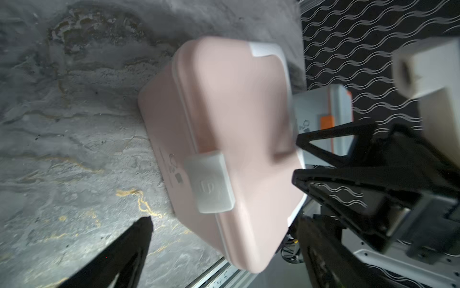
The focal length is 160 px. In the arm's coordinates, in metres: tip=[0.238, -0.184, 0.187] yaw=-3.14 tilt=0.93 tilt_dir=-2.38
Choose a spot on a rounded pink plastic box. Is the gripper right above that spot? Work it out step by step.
Rounded pink plastic box: at (214, 104)
Spot straight below the gripper: (136, 187)
Offset right in the image ≈ 0.011 m
Offset up in the image ≈ 0.078 m
Image right, in the arm's axes = (cos(yaw), sin(yaw)) = (cos(-3.14), sin(-3.14)) = (-1.000, -0.002)
Image up, in the arm's axes = (-sin(yaw), cos(yaw)) = (0.002, -1.000)
Move = offset right · image right + offset up · image up = 0.011 · (-1.000, -0.002) + 0.078 · (0.002, -1.000) = (-0.011, -0.078) m
Target = tip + move = (0.238, -0.184) + (-0.011, -0.078) = (0.227, -0.262) m
Length of the move = √((-0.011)² + (-0.078)²) = 0.079 m
Lined up (within 0.02 m)? 0.079 ≥ 0.02, so no
